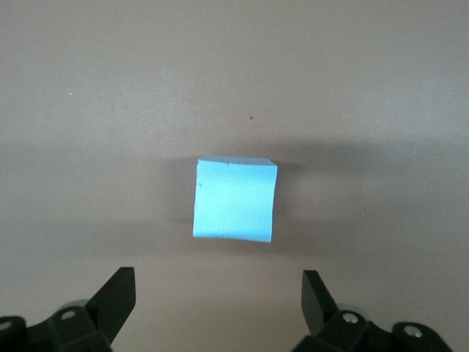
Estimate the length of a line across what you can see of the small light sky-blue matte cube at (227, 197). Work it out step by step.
True span ≈ 5.6 cm
Opposite edges: (195, 195), (272, 200)
Apparent span = √((272 - 195)² + (200 - 195)²) = 77 px
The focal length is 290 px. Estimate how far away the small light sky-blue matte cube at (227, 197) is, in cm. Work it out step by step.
Depth = focal length × true span / apparent span = 290 × 5.6 / 77 = 21.1 cm
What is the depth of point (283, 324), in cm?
28.9
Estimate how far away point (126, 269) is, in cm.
14.4
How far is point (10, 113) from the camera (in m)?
0.257
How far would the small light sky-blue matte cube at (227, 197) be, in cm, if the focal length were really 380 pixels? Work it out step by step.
Depth = focal length × true span / apparent span = 380 × 5.6 / 77 = 27.6 cm
